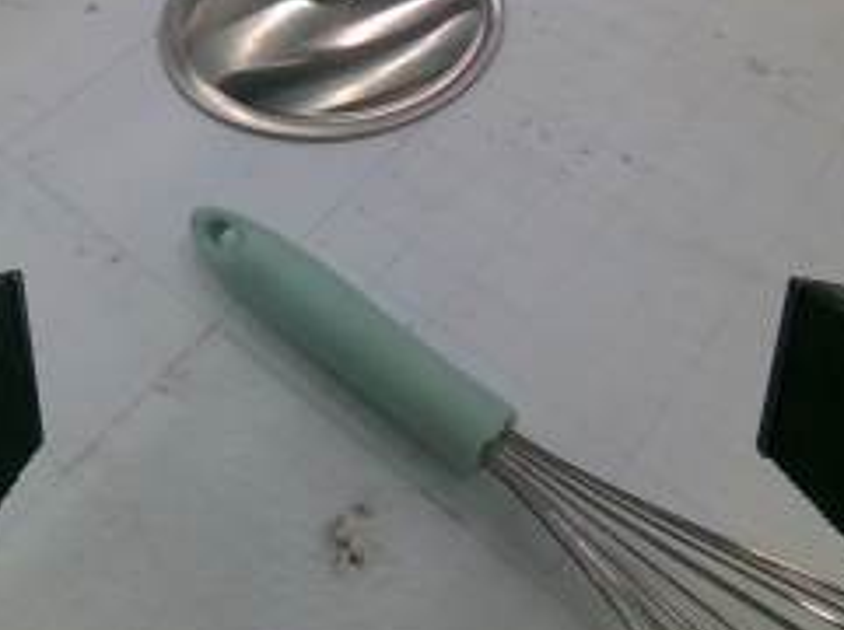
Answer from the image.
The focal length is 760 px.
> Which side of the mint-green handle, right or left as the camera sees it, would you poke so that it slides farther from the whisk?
right
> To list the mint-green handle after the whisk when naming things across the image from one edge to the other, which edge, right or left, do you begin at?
right
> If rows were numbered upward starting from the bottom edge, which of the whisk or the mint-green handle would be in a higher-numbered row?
the mint-green handle
